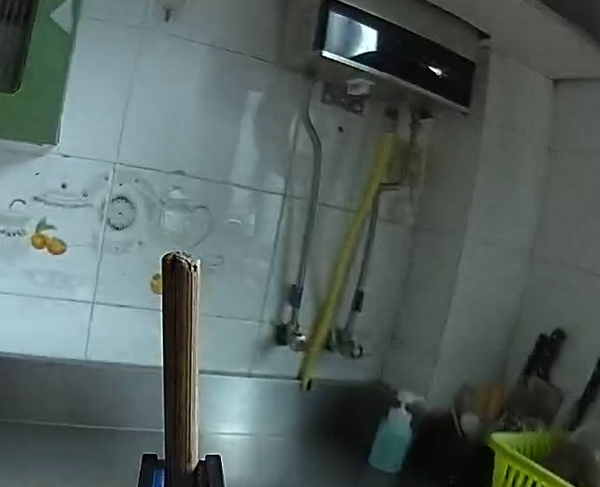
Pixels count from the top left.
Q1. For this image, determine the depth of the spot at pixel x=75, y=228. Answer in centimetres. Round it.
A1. 92 centimetres

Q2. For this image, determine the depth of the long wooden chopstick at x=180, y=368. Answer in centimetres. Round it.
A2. 11 centimetres

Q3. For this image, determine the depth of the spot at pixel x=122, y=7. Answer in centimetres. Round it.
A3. 91 centimetres

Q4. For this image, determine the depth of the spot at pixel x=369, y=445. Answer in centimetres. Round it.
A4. 114 centimetres

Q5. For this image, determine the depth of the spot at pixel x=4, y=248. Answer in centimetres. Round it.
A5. 87 centimetres

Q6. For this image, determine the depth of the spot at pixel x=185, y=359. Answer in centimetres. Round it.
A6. 11 centimetres

